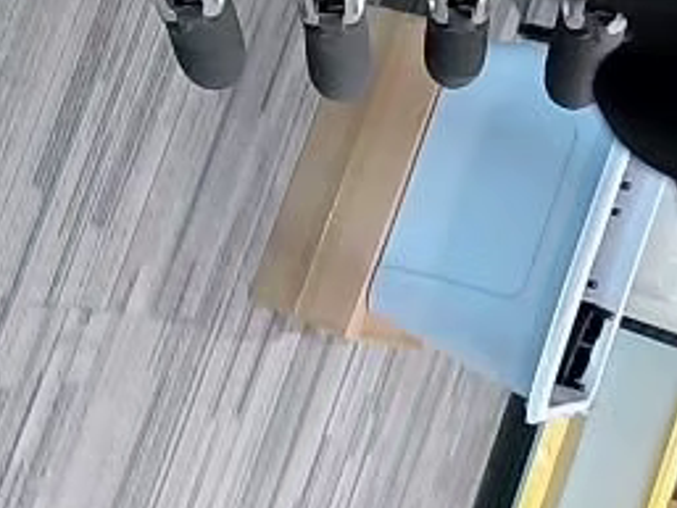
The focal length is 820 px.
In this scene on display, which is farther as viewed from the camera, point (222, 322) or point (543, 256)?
point (222, 322)

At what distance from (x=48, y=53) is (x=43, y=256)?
7.31 inches

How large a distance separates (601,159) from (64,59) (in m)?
0.56

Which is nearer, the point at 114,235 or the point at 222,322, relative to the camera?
the point at 114,235

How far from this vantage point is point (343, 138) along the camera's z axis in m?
1.02

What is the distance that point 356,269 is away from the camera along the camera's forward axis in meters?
1.00

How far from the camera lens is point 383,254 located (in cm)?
99.7

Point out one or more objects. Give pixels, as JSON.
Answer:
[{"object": "box", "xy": [504, 182]}]

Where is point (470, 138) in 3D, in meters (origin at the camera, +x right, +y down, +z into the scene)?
(0.156, -0.137, 0.960)

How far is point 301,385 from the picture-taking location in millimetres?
1222

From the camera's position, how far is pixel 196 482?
3.543ft

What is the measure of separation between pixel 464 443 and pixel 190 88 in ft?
4.14

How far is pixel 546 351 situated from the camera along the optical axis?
2.961 feet

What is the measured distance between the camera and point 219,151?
3.036 feet

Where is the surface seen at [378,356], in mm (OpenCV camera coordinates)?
(68, 175, 1395)

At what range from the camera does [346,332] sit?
3.313ft

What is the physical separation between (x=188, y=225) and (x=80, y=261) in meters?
0.14
